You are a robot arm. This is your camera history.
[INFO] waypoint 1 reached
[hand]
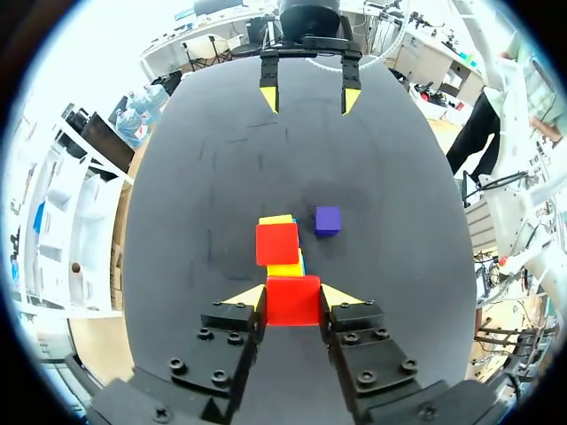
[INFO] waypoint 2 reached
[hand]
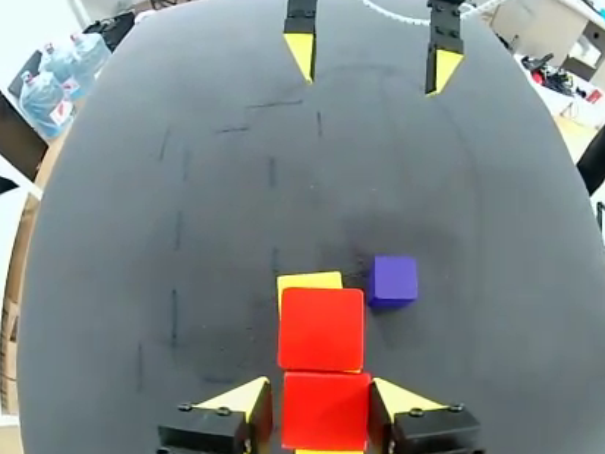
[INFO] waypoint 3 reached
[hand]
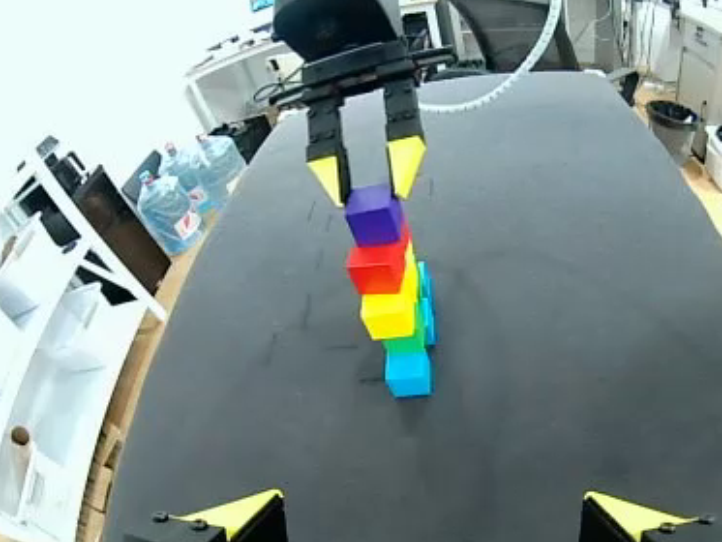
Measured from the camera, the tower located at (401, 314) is 27.0 centimetres away.
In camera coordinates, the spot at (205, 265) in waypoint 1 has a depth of 24.5 centimetres.
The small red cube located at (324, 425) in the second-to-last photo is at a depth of 8.9 centimetres.
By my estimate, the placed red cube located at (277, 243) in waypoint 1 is 13.1 centimetres from the camera.
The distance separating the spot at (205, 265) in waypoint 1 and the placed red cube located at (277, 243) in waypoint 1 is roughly 17.0 centimetres.
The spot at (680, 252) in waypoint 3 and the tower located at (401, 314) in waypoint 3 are 31.1 centimetres apart.
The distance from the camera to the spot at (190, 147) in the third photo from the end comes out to 31.6 centimetres.
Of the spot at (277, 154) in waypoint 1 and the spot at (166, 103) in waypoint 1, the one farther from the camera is the spot at (166, 103) in waypoint 1.
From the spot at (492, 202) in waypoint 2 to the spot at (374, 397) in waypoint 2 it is 25.2 centimetres.
